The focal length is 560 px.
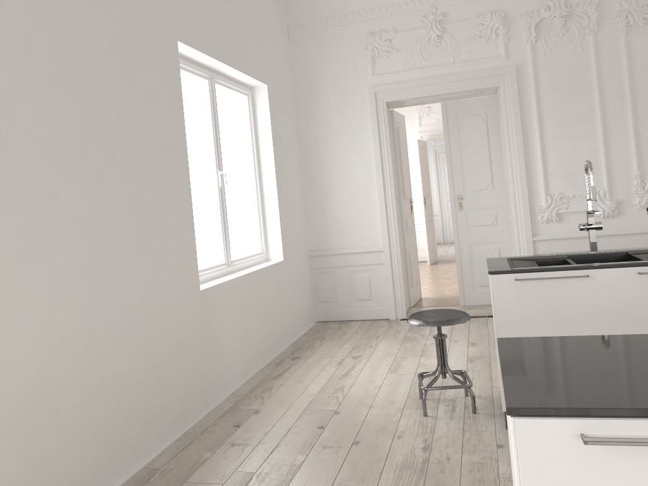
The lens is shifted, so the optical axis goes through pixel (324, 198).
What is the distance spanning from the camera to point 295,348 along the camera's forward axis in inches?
210

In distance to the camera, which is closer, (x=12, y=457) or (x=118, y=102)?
(x=12, y=457)

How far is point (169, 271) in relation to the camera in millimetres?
3573

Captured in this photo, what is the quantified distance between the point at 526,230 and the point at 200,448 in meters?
3.96

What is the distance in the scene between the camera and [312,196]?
6.45m

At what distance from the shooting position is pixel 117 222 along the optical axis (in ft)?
10.2

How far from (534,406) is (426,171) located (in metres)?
10.0

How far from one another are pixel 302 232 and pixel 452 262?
17.4 ft

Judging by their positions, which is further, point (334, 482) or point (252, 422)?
point (252, 422)

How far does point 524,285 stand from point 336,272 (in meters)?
3.46

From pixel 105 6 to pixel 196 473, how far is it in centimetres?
261

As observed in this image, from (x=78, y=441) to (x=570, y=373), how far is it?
7.62 feet

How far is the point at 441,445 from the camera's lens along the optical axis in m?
3.00

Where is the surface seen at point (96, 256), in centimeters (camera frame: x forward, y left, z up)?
(291, 118, -30)

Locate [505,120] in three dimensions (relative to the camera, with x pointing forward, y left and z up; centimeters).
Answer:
(587, -191, 82)

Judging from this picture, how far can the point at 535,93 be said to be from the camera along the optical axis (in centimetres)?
577

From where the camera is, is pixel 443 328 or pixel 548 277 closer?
pixel 548 277

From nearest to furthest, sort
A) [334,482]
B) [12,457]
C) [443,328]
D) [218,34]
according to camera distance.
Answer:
[12,457], [334,482], [218,34], [443,328]

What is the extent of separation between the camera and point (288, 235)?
5.82m

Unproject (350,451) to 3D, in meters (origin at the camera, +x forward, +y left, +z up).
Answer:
(3.03, -0.14, -1.37)

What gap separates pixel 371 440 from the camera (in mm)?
3139

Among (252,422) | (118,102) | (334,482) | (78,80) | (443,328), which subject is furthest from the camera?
(443,328)

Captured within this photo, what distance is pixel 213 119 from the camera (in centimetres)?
478
